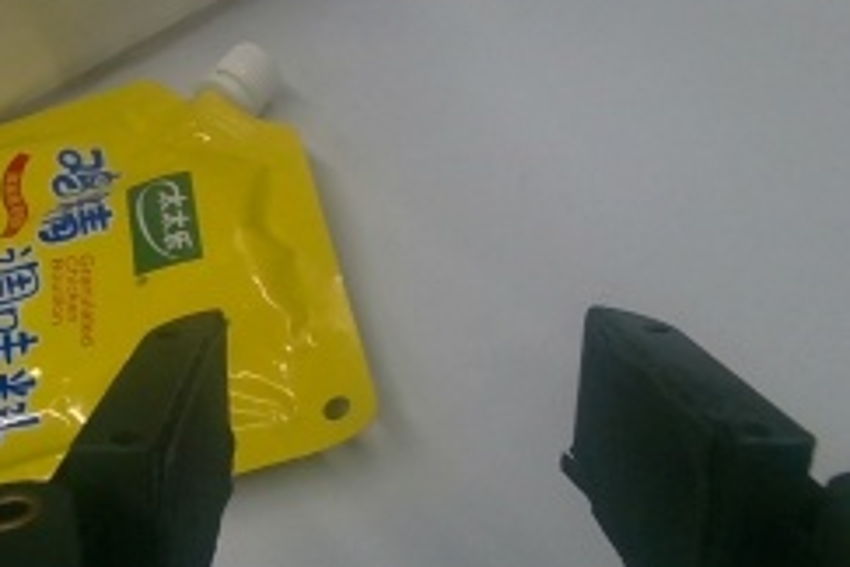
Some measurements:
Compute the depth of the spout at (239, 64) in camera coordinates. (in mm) 241 mm.
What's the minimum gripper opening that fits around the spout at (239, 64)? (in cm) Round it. 2 cm.
